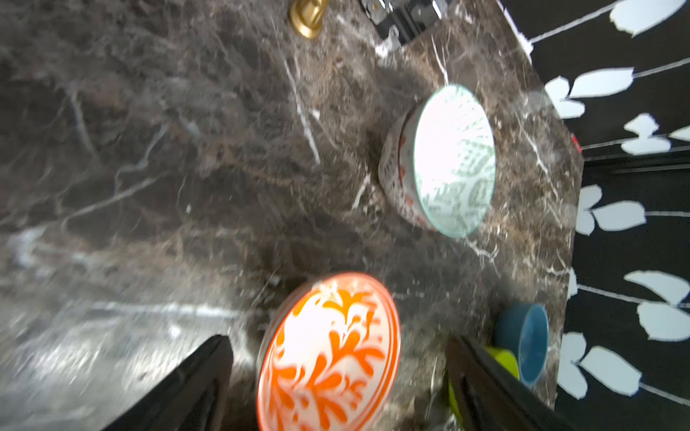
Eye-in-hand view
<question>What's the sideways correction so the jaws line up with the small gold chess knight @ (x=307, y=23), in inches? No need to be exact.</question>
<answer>1 inch left.</answer>
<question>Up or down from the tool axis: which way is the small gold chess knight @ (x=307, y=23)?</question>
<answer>It's up.</answer>
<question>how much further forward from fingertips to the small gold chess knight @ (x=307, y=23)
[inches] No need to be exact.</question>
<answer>About 7 inches.</answer>
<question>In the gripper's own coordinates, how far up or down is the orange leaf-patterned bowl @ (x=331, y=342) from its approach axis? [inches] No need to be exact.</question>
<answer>Shift 4 inches down.</answer>
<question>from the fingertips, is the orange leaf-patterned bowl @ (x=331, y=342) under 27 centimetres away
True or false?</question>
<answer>True.</answer>
